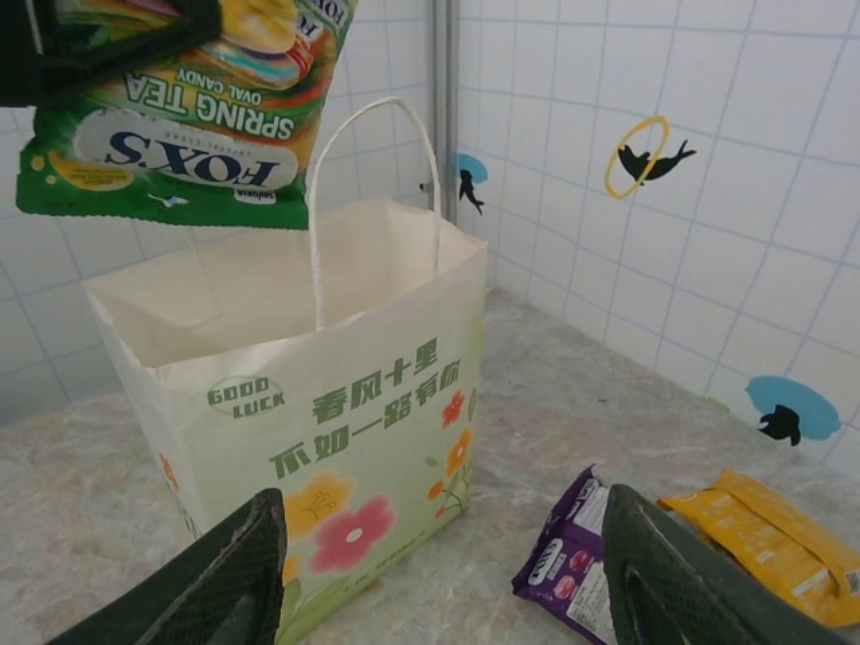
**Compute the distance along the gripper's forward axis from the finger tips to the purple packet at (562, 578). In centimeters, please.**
20.1 centimeters

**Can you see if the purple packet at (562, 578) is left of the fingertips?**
No

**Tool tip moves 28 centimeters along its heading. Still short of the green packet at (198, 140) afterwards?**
No

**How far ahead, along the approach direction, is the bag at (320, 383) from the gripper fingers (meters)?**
0.153 meters

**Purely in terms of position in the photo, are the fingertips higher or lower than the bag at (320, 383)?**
Lower

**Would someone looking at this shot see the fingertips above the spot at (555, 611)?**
Yes

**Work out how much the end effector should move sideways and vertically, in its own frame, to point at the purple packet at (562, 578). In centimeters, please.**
Right 9.1 centimeters; down 27.2 centimeters

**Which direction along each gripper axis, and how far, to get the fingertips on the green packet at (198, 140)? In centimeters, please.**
Left 10.8 centimeters; up 4.5 centimeters; forward 16.8 centimeters

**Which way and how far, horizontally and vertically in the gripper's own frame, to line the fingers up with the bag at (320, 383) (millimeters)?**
Left 61 millimeters; down 70 millimeters

